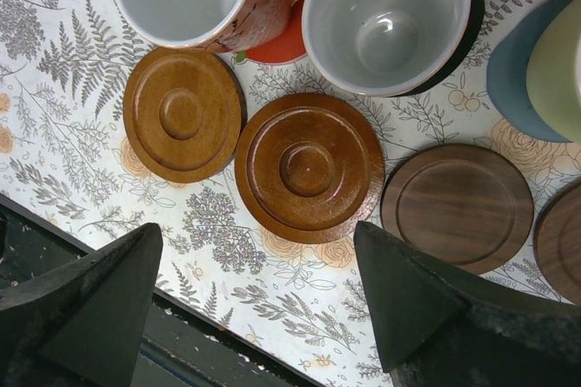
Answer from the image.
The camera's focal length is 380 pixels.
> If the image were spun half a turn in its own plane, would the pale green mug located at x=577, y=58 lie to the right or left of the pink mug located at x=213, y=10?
Left.
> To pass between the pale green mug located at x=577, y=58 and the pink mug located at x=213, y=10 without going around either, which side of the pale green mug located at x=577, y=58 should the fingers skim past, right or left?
Left.
